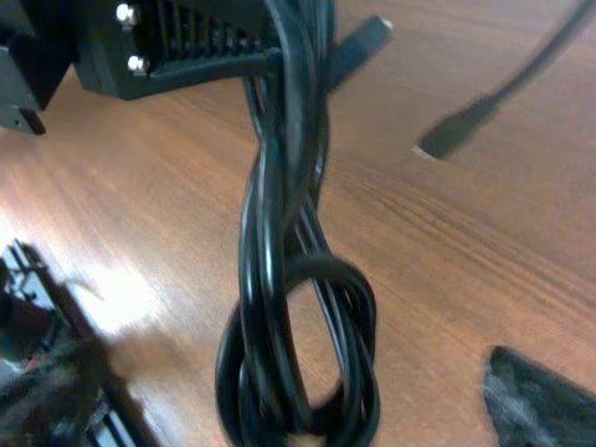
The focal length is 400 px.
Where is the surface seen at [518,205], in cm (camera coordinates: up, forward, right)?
(1.7, 38.7, 21.2)

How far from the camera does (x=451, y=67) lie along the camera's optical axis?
51.3 cm

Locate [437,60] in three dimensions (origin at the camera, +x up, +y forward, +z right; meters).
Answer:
(0.215, 0.528, 0.184)

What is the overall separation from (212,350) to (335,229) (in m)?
0.180

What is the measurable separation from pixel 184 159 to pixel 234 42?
466 mm

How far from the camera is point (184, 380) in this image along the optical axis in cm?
40.3

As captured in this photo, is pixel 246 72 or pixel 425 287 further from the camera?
pixel 425 287

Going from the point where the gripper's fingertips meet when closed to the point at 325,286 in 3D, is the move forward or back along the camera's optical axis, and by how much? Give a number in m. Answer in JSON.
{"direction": "forward", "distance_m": 0.050}

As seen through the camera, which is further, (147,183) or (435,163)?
(147,183)

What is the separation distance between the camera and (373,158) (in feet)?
1.557

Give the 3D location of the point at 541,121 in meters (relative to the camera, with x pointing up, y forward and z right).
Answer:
(0.109, 0.428, 0.260)

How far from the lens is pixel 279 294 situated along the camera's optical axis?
103 millimetres

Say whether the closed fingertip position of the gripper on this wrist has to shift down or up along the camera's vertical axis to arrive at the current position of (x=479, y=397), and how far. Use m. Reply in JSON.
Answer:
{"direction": "down", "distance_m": 0.102}

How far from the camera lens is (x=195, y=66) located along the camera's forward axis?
0.150 metres

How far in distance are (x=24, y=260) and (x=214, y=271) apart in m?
0.297

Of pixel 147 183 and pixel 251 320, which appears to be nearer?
pixel 251 320

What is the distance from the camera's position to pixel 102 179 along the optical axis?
62.7 cm

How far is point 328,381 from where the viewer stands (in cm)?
35.8

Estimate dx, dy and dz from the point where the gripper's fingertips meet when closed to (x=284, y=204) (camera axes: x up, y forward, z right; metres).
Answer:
(0.039, 0.007, -0.003)

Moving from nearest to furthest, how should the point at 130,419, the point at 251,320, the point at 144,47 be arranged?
the point at 251,320 → the point at 144,47 → the point at 130,419

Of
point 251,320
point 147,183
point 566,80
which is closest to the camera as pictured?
point 251,320

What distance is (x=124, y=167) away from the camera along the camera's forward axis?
2.051 feet

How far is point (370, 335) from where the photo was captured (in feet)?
0.497

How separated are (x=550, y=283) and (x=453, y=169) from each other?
150mm

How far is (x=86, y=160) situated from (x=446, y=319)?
60.8 cm

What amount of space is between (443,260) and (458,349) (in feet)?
0.276

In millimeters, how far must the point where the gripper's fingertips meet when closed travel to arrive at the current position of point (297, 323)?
308
